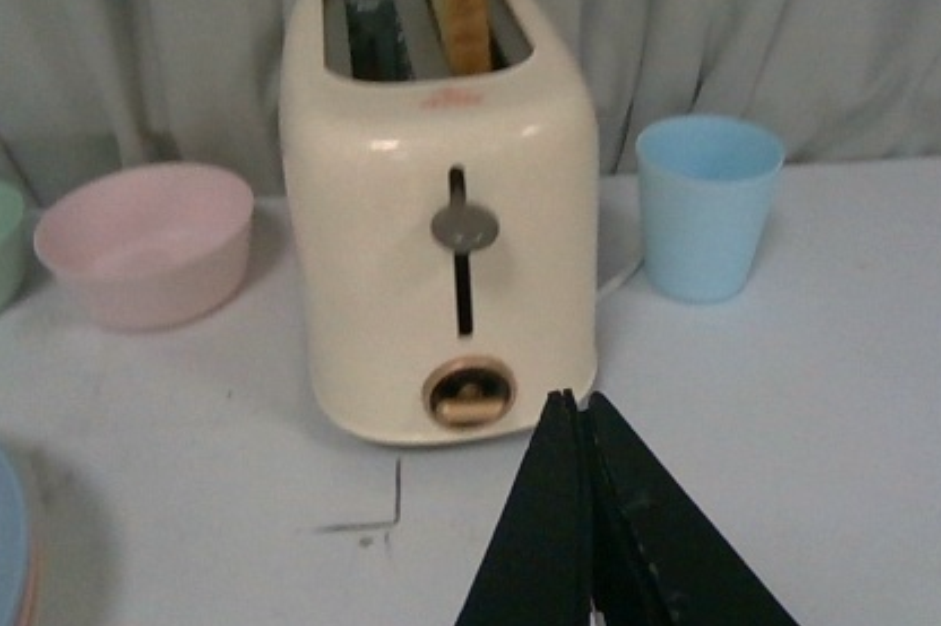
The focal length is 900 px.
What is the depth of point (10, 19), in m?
0.51
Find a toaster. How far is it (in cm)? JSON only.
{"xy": [437, 186], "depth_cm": 33.1}
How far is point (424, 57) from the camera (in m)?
0.40
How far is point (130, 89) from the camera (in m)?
0.54
